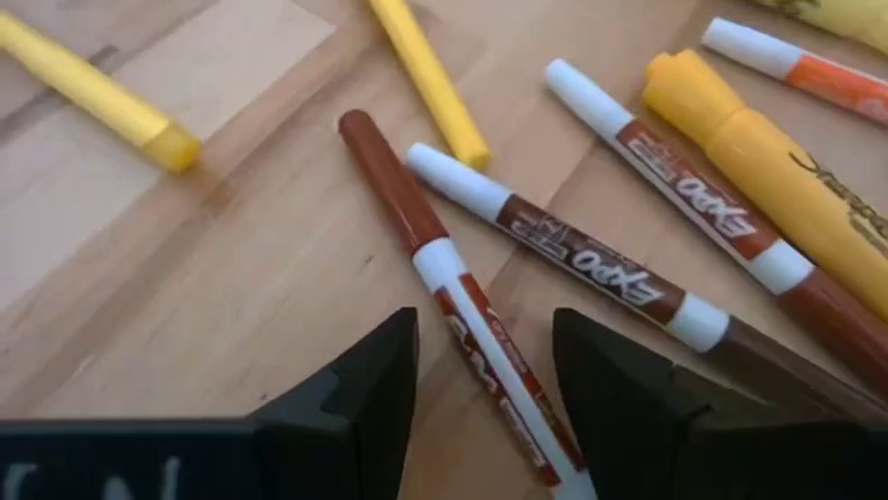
The brown cap within 20 mm of the fingers' ends? Return a boolean.
=> False
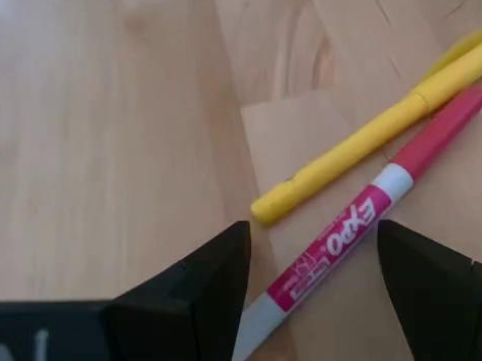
The yellow marker seen at (396, 115) within 100 mm of the fingers' ends? Return a boolean.
=> True
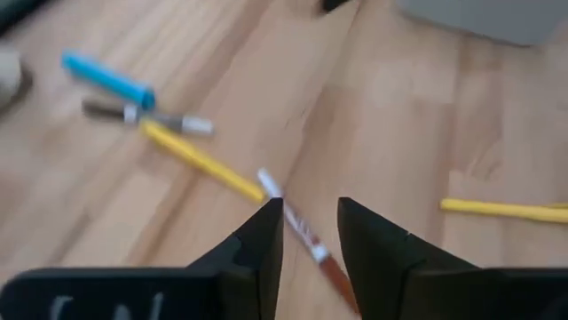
The red marker seen at (307, 243) within 310 mm of the fingers' ends? Return a boolean.
=> True
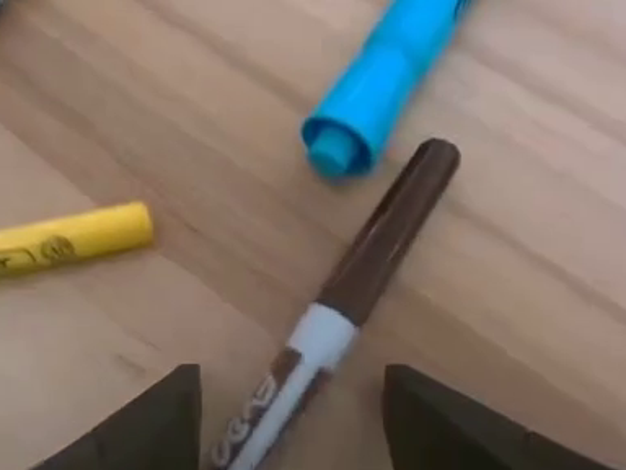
The blue marker within 40 mm of the fingers' ends? Return a boolean.
=> False
